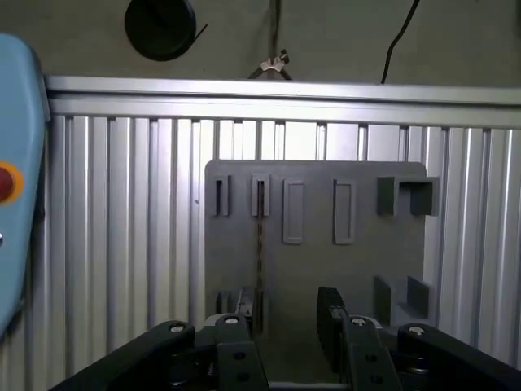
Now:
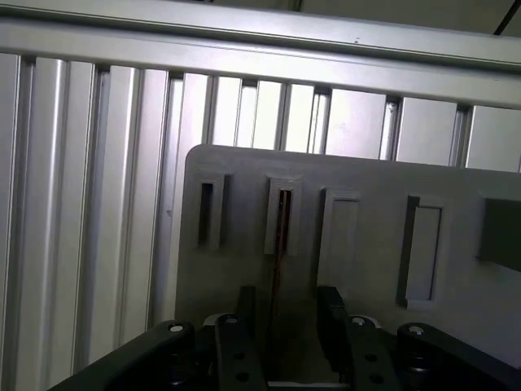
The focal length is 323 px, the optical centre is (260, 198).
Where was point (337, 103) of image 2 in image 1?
[289, 129]
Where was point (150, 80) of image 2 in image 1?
[180, 125]
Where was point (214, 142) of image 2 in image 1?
[220, 158]
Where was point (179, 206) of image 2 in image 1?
[202, 196]
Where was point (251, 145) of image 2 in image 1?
[242, 157]
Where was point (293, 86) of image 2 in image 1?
[263, 122]
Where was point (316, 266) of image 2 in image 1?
[283, 223]
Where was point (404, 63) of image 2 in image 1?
[326, 103]
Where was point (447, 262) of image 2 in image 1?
[358, 216]
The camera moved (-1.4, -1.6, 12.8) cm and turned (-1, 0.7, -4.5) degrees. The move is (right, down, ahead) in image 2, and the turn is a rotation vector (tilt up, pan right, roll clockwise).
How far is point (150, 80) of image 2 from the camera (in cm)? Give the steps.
In image 1: (180, 125)
Lens distortion: small
Without the rotation = (180, 125) rotated by (1, -0.7, 4.5) degrees = (182, 113)
Shift in y = 113 - 80 = 33 px
Pixels from centre = 113 - 198 = -85 px
Depth = (focal length × move down - pixels from centre × move ahead) / shift = (323 × (-1.6) - (-85) × 12.8) / 33 = (-516.8 - (-1088)) / 33 = 571.2 / 33 = 17.3 cm
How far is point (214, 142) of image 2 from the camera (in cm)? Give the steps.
In image 1: (220, 158)
Lens distortion: small
Without the rotation = (220, 158) rotated by (1, -0.7, 4.5) degrees = (219, 149)
Shift in y = 149 - 142 = 7 px, too small to triangulate
Estimated depth ≈ 17.4 cm
